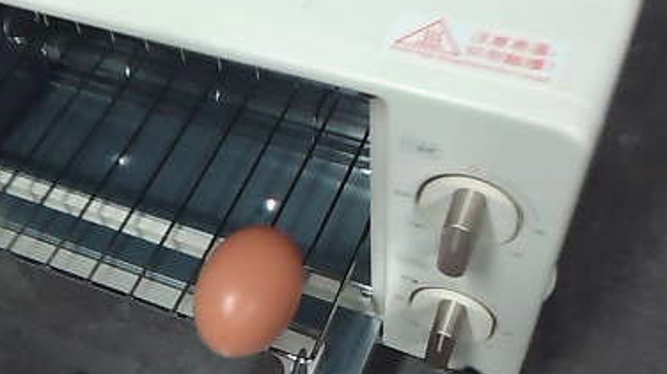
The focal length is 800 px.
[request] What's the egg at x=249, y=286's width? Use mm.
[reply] Approx. 41 mm.
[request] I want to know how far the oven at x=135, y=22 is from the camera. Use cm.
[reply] Approx. 28.0 cm.
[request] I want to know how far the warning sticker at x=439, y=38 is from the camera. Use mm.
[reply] Approx. 257 mm.
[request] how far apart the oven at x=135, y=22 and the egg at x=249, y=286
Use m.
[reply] Approx. 0.105 m.
